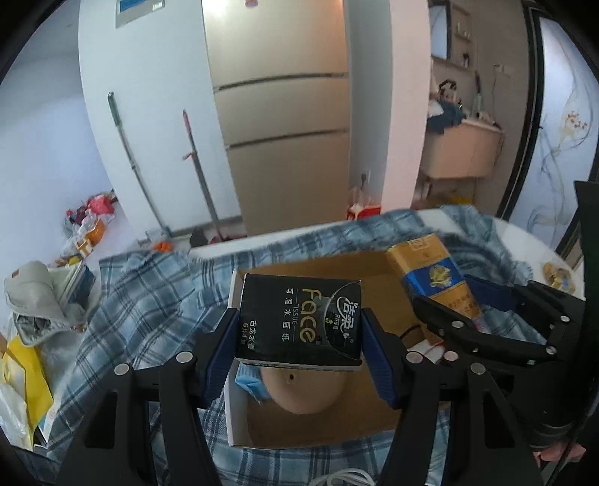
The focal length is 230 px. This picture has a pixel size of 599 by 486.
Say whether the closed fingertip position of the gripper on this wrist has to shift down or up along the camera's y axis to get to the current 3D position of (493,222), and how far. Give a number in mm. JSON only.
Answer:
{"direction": "up", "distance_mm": 88}

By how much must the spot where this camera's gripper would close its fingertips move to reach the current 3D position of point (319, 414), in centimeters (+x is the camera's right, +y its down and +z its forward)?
(1.8, 11.0, 3.6)

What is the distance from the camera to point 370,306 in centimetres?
24.8

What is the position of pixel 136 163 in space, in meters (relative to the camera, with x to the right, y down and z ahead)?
(-1.057, -0.577, 1.138)

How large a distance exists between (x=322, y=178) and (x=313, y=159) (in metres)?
0.104

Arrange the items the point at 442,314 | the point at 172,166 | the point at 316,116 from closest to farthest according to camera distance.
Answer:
the point at 442,314, the point at 316,116, the point at 172,166

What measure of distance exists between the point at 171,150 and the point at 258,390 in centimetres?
146.6

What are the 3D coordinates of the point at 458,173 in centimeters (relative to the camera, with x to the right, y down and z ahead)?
(106.8, -53.2, 121.4)

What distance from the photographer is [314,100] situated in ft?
2.456

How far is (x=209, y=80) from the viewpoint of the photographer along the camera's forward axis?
950mm

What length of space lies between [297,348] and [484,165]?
1.878 m

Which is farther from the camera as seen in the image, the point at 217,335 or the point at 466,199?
the point at 466,199

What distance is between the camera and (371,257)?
261mm

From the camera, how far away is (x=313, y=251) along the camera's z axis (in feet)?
1.046

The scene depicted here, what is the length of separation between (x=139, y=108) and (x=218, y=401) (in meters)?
1.522

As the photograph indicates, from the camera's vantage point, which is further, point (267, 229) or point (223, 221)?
point (223, 221)

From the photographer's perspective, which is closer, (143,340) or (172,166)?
(143,340)

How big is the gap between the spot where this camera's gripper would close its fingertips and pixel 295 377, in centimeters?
7.1

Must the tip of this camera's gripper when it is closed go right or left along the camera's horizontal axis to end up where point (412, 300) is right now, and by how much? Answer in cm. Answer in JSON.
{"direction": "right", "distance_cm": 8.6}

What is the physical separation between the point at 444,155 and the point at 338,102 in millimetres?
782

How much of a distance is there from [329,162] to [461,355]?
0.972m

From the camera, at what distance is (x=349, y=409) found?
0.168 metres

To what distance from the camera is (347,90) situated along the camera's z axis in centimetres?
73.8

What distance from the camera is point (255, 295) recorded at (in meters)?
0.115

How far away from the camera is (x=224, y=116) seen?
72.2 centimetres

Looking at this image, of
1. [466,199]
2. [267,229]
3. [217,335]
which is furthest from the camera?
[466,199]

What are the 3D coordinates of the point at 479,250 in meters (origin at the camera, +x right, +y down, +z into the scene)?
(0.249, -0.002, 0.248)
